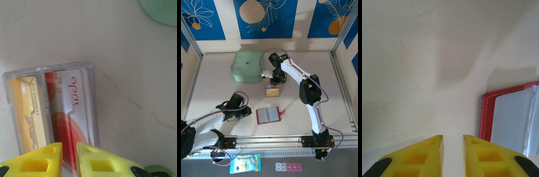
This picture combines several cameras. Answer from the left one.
1. If I wanted my jaws lined up with the credit cards located at [68, 102], how far would I slide sideways in m? Digits only. Use signs: + is right.
-0.001
2. Determine the axial distance between the fingertips and the credit cards located at [68, 102]. (Unit: m) Digits only.
0.030
3. What distance is the orange-tan card located at [26, 118] from the camera at in m? Digits only.
0.138
4. Checking alignment with the orange-tan card located at [26, 118]: does the arm go left or right?
left
